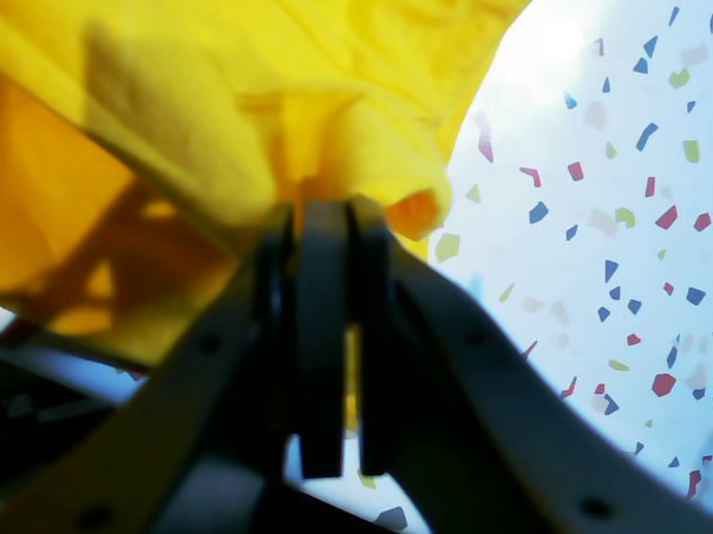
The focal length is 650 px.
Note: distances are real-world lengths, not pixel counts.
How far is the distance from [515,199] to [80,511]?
0.780 feet

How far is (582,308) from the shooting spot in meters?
0.297

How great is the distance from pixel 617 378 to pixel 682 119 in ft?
0.417

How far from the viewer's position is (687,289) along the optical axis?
0.329m

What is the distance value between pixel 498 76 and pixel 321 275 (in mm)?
193

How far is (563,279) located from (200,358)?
23.9 cm

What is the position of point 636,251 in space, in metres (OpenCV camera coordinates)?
(0.132, -0.007, 0.308)

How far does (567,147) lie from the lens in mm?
280

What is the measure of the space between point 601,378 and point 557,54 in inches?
5.91

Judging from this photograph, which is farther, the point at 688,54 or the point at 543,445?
the point at 688,54

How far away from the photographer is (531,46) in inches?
10.35

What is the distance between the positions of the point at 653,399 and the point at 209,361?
1.000ft

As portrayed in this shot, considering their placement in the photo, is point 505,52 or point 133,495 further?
point 505,52

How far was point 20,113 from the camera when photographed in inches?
6.27

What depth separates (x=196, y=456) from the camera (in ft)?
0.213

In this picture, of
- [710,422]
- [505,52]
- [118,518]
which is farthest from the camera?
[710,422]

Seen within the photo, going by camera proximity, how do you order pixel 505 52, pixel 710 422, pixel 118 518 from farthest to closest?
pixel 710 422, pixel 505 52, pixel 118 518

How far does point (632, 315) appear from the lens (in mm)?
313

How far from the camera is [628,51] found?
0.941ft

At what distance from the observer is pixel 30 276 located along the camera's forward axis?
16.4 centimetres

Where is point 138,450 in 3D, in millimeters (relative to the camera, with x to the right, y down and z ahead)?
(-22, 18, 64)

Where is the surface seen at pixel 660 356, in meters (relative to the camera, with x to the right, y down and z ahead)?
(0.151, 0.045, 0.326)
